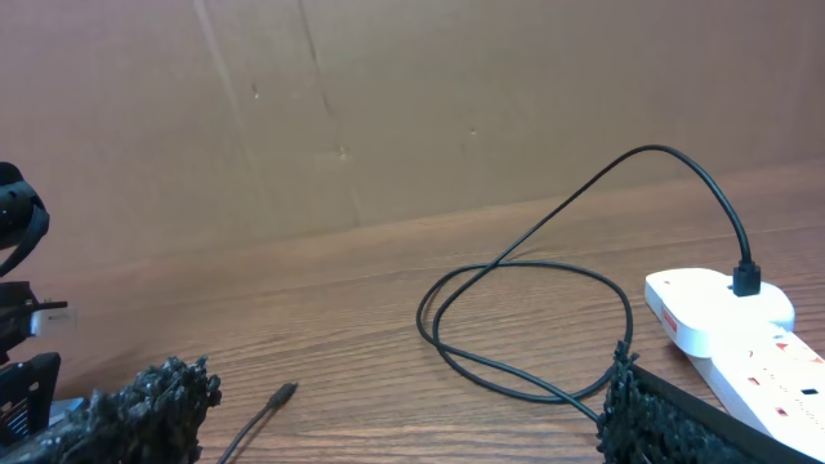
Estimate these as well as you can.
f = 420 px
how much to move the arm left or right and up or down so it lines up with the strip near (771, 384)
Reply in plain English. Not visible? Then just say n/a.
Move the gripper 0.216m right and 0.116m down.
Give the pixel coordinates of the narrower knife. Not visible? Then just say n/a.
n/a
